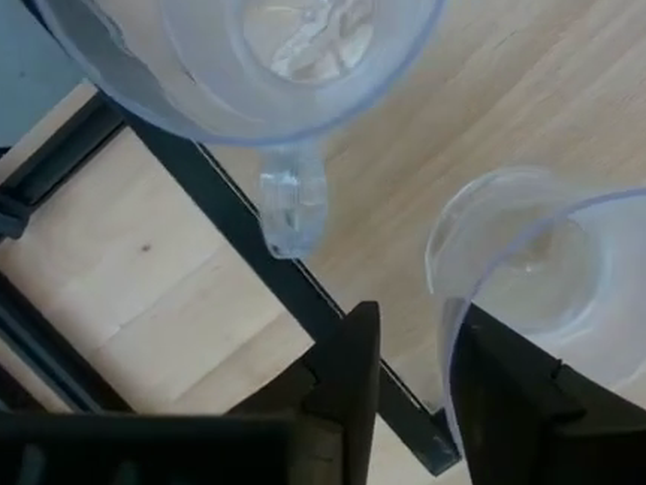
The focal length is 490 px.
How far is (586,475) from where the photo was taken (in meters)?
0.047

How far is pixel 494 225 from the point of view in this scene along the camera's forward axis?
16.0 cm

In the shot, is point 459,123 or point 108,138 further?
point 108,138

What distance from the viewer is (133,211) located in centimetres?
33.7

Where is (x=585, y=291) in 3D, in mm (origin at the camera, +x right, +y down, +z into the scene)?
(96, 18, 169)

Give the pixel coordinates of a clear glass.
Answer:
[633, 309]

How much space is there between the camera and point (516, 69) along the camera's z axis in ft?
0.490

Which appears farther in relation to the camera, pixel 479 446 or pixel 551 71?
pixel 551 71

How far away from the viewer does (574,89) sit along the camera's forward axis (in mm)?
148

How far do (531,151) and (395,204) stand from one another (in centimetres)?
4.8

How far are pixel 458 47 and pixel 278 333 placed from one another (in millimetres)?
244

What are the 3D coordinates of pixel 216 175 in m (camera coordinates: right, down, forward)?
(-0.031, -0.020, 0.147)

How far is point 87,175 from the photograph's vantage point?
0.336m

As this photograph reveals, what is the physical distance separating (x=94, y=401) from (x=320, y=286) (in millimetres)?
261

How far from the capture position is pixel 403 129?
0.521 ft

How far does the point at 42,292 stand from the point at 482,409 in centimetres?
36.3

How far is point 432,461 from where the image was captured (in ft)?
0.511

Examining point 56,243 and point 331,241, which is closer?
point 331,241
